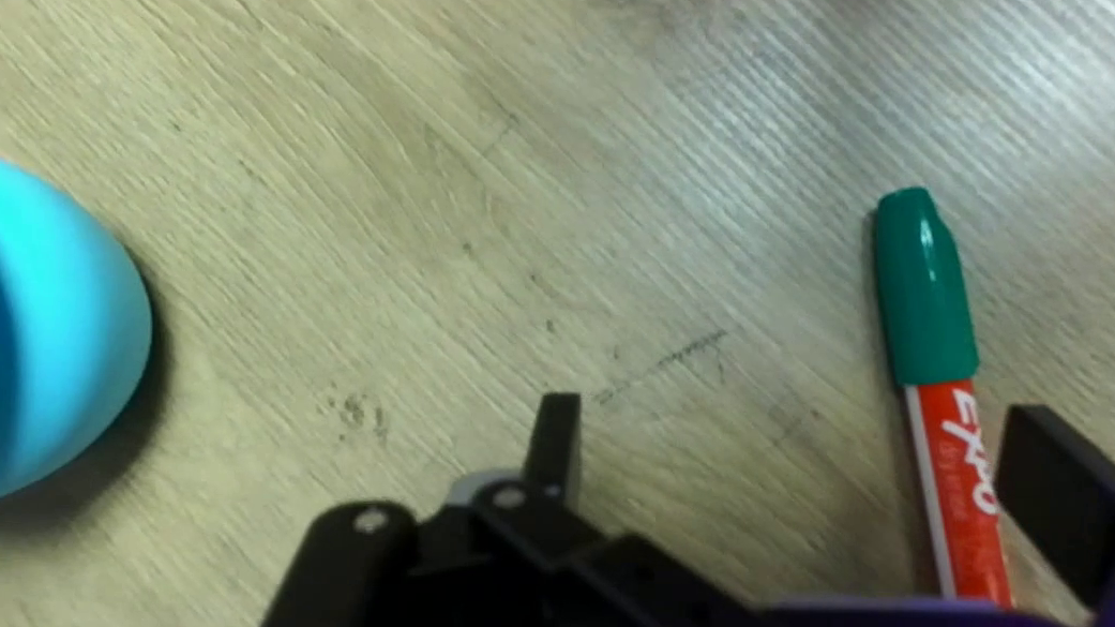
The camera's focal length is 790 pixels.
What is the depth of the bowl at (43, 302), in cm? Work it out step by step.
Actual span ≈ 7.8 cm
Edge pixels: (44, 182), (44, 476)
Apparent span = 476 - 182 = 294 px
Distance = focal length × actual span / apparent span = 790 × 7.8 / 294 = 21.0 cm
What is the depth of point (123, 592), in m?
0.25
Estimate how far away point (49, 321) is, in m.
0.20
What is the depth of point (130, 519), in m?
0.25
